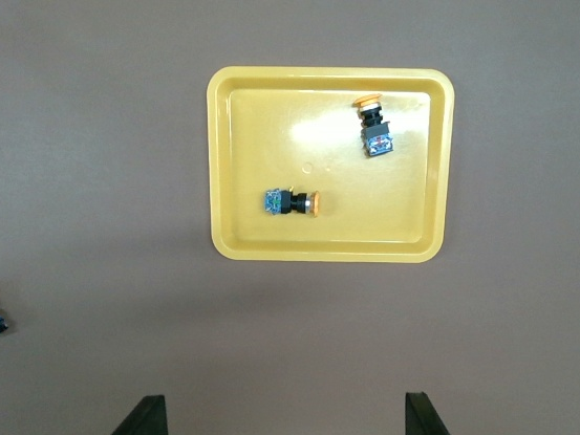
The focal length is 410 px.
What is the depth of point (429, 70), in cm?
53.4
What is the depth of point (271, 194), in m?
0.571
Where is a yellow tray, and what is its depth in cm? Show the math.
Position in the image: (283, 125)
Edges: (210, 162), (448, 166)
Apparent size = √((448 - 210)² + (166 - 162)²) = 238 px
Physical size ≈ 33.0 cm
Depth = focal length × physical size / apparent size = 410 × 33.0 / 238 = 56.8 cm
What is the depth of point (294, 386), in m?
0.657
